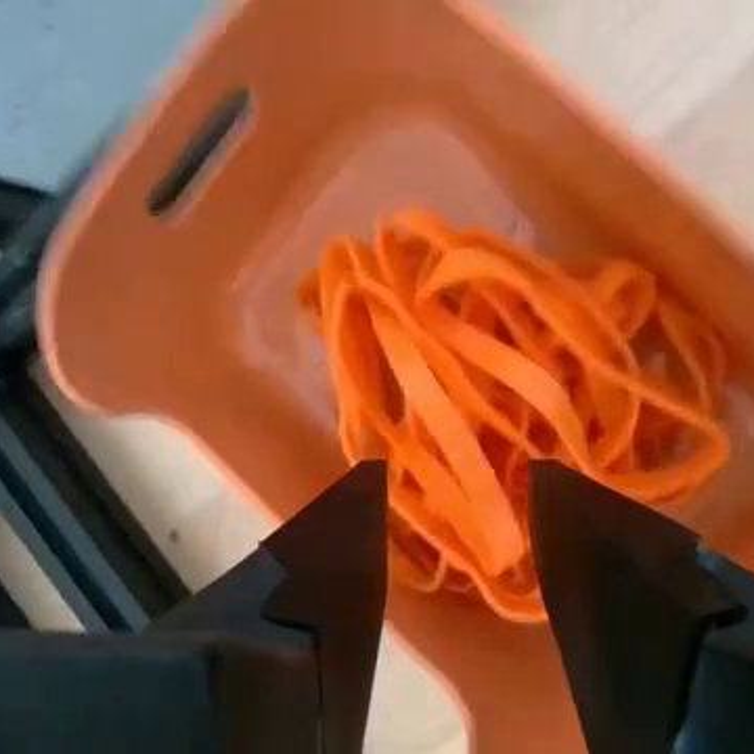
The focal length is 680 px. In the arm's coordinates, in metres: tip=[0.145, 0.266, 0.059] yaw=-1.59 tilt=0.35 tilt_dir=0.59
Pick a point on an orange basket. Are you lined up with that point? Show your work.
Orange basket: at (348, 112)
Where the gripper would land: (476, 472)
Gap right in the image ≈ -0.033 m
Gap up in the image ≈ 0.079 m
Image right, in the arm's axes = (cos(yaw), sin(yaw)) = (cos(-1.59), sin(-1.59)) = (-0.019, -1.000)
Image up, in the arm's axes = (-sin(yaw), cos(yaw)) = (1.000, -0.019)
Move = gap right · image right + gap up · image up = -0.033 · (-0.019, -1.000) + 0.079 · (1.000, -0.019) = (0.080, 0.031) m
New position = tip + move = (0.145, 0.266) + (0.080, 0.031) = (0.225, 0.297) m
Length of the move = √(0.080² + 0.031²) = 0.086 m
Lined up (within 0.02 m)? 0.086 ≥ 0.02, so no
